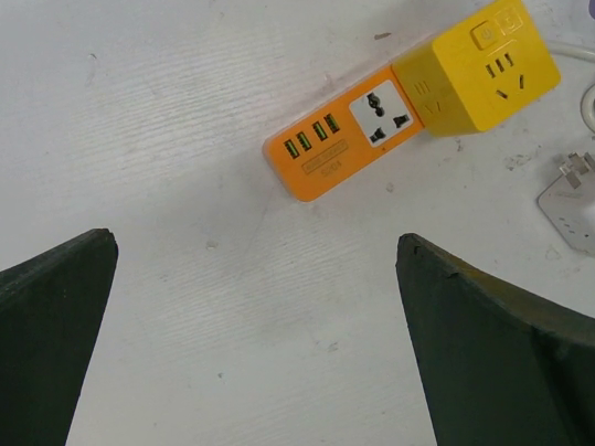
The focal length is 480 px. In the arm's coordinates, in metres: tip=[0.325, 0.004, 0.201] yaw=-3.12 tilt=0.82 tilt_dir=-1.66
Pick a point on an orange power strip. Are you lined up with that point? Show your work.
Orange power strip: at (353, 130)
Going straight down, the gripper lands at: (236, 191)
Error right in the image ≈ 0.076 m
Error up in the image ≈ 0.042 m
Image right, in the arm's axes = (cos(yaw), sin(yaw)) = (cos(-3.12), sin(-3.12)) = (-1.000, -0.022)
Image up, in the arm's axes = (-sin(yaw), cos(yaw)) = (0.022, -1.000)
Move = error right * image right + error up * image up = 0.076 * (-1.000, -0.022) + 0.042 * (0.022, -1.000) = (-0.075, -0.044) m
Goal = tip + move = (0.325, 0.004) + (-0.075, -0.044) = (0.250, -0.040) m
Length of the move = sqrt((-0.075)^2 + (-0.044)^2) = 0.087 m
Lined up (within 0.02 m)? 0.087 >= 0.02, so no
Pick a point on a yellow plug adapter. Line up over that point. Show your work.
Yellow plug adapter: at (474, 75)
Going straight down, the gripper lands at: (236, 191)
Error right in the image ≈ 0.126 m
Error up in the image ≈ 0.070 m
Image right, in the arm's axes = (cos(yaw), sin(yaw)) = (cos(-3.12), sin(-3.12)) = (-1.000, -0.022)
Image up, in the arm's axes = (-sin(yaw), cos(yaw)) = (0.022, -1.000)
Move = error right * image right + error up * image up = 0.126 * (-1.000, -0.022) + 0.070 * (0.022, -1.000) = (-0.124, -0.073) m
Goal = tip + move = (0.325, 0.004) + (-0.124, -0.073) = (0.201, -0.069) m
Length of the move = sqrt((-0.124)^2 + (-0.073)^2) = 0.144 m
Lined up already (within 0.02 m)? 0.144 >= 0.02, so no
